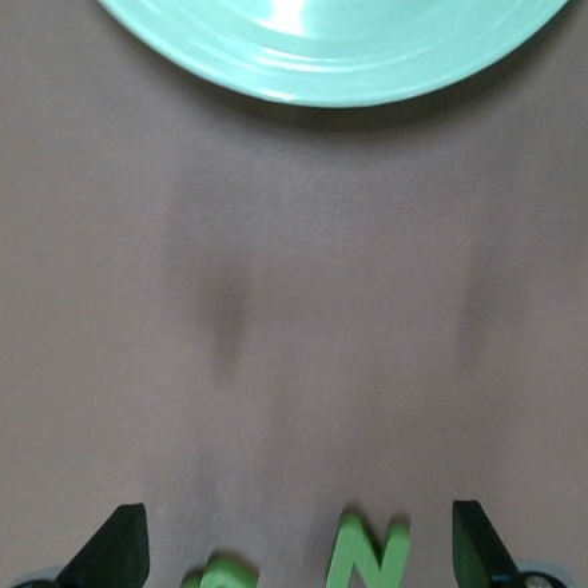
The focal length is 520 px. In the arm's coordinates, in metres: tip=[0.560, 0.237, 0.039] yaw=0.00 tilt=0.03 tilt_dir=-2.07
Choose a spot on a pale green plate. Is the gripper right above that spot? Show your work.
Pale green plate: pixel (300, 52)
Where the gripper would land: (308, 453)
Offset right in the picture ~ 0.001 m
Offset up in the picture ~ 0.149 m
Picture right, in the arm's axes = (cos(yaw), sin(yaw)) = (cos(0.00), sin(0.00)) = (1.000, 0.000)
Picture up, in the arm's axes = (-sin(yaw), cos(yaw)) = (0.000, 1.000)
Move = offset right * picture right + offset up * picture up = 0.001 * (1.000, 0.000) + 0.149 * (0.000, 1.000) = (0.001, 0.149) m
Target = tip + move = (0.560, 0.237) + (0.001, 0.149) = (0.561, 0.386) m
Distance to move = sqrt(0.001**2 + 0.149**2) = 0.149 m
Lined up (within 0.02 m)? 0.149 >= 0.02, so no
